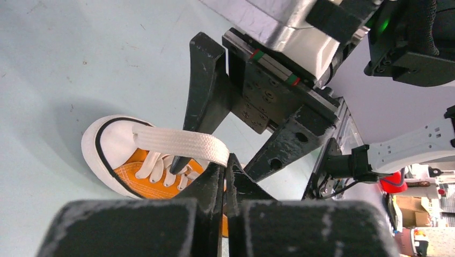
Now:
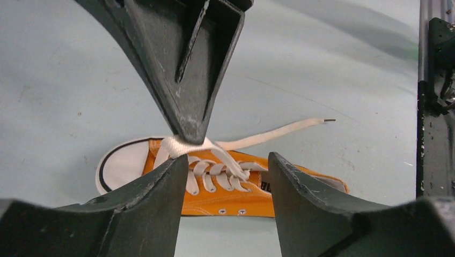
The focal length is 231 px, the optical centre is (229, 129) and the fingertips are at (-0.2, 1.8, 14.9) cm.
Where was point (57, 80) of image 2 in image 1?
[77, 17]
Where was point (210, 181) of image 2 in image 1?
[173, 177]
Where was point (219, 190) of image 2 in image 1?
[173, 187]
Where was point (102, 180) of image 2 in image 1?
[97, 141]
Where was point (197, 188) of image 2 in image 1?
[158, 178]
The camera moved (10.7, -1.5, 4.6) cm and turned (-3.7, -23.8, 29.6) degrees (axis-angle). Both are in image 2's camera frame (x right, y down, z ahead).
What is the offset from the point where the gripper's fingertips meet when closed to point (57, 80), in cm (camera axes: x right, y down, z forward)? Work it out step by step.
Match in image 1: (77, 17)
Lens distortion: small
Corrected for the turn = (77, 17) rotated by (3.7, 23.8, -29.6) degrees = (154, 75)
Disparity in x = 154 - 57 = 97 px
Pixels from centre = 154 - 229 = -75 px
Depth = (focal length × move right - pixels from centre × move ahead) / disparity = (231 × 10.7 - (-75) × 4.6) / 97 = (2471.7 - (-345)) / 97 = 2816.7 / 97 = 29.0 cm
Right of the camera ≈ -21.8 cm
Down from the camera ≈ -6.3 cm
Offset = (right, down, depth) - fingertips = (-21.8, -6.3, 29.0) - (-0.2, 1.8, 14.9) = (-21.6, -8.1, 14.1) cm
Is that point where the fingertips would close? no
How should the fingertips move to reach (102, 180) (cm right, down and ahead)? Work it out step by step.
Match in image 1: (97, 141)
Lens distortion: small
Corrected for the turn = (97, 141) rotated by (3.7, 23.8, -29.6) degrees = (218, 159)
Disparity in x = 218 - 102 = 116 px
Pixels from centre = 218 - 229 = -11 px
Depth = (focal length × move right - pixels from centre × move ahead) / disparity = (231 × 10.7 - (-11) × 4.6) / 116 = (2471.7 - (-50.6)) / 116 = 2522.3 / 116 = 21.7 cm
Right of the camera = (x - centre x) × depth / focal length = (102 - 229) × 21.7 / 231 = -11.9 cm
Down from the camera = (y - centre y) × depth / focal length = (180 - 129) × 21.7 / 231 = 4.8 cm
Offset = (right, down, depth) - fingertips = (-11.9, 4.8, 21.7) - (-0.2, 1.8, 14.9) = (-11.7, 3.0, 6.8) cm
Is that point where the fingertips would close? no
